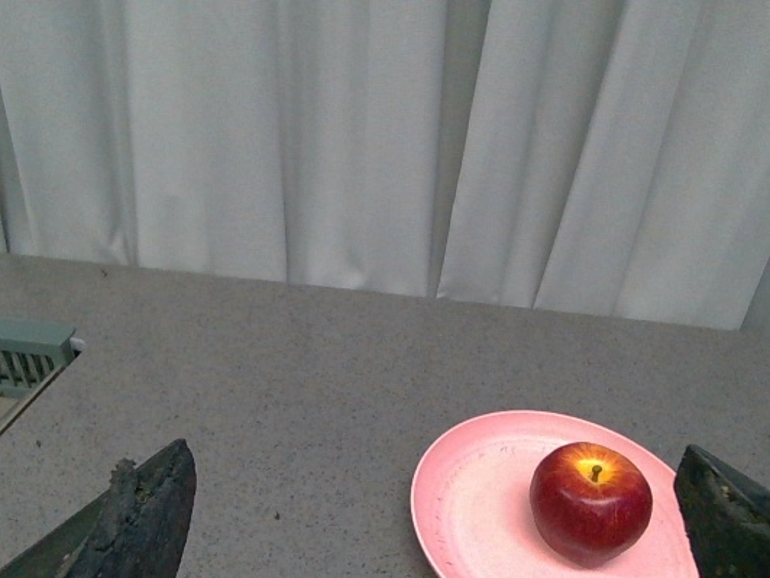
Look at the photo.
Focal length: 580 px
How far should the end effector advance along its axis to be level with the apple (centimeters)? Around 20.4 cm
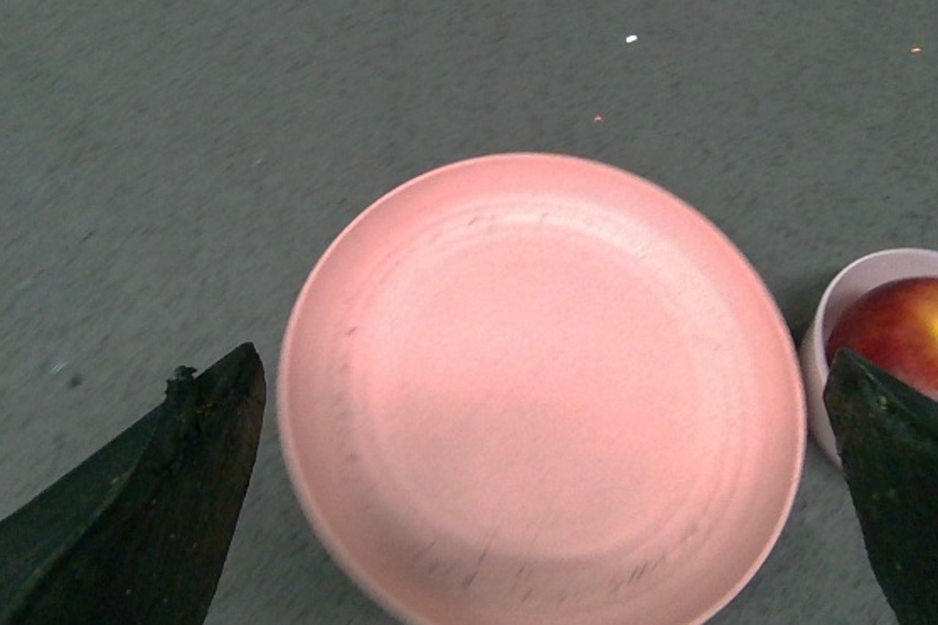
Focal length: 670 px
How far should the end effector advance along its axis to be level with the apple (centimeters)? Around 13.6 cm
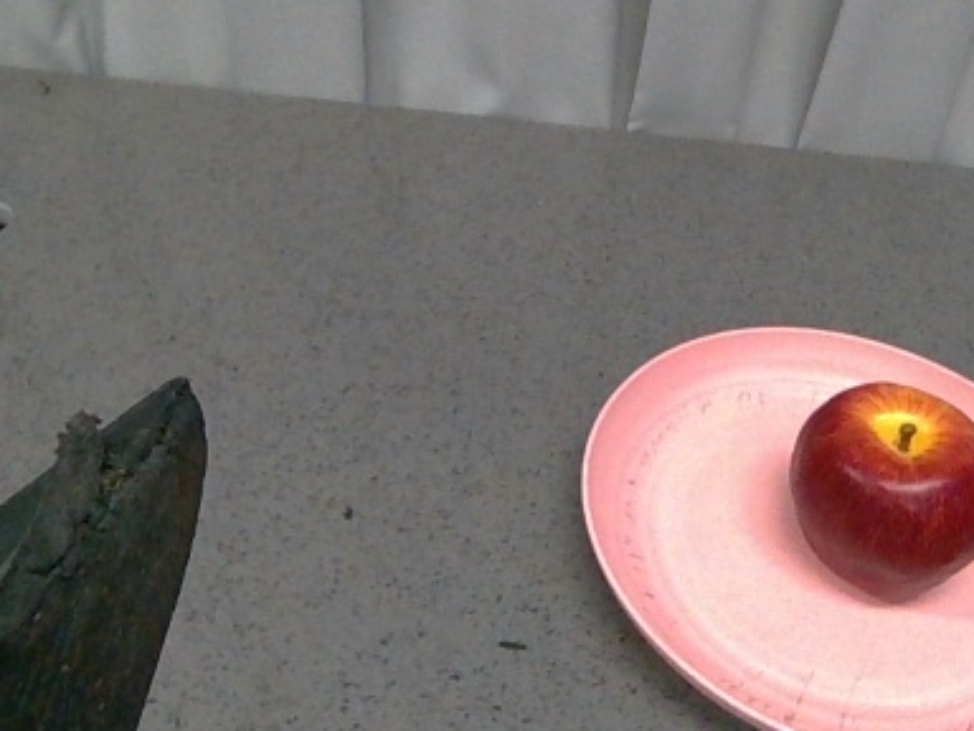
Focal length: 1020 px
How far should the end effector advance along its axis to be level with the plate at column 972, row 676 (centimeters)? Around 17.3 cm
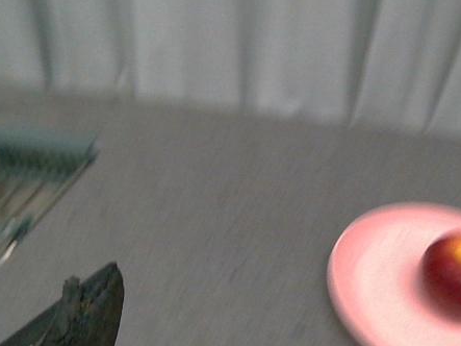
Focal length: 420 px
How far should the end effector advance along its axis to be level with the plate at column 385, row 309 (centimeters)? Around 22.5 cm
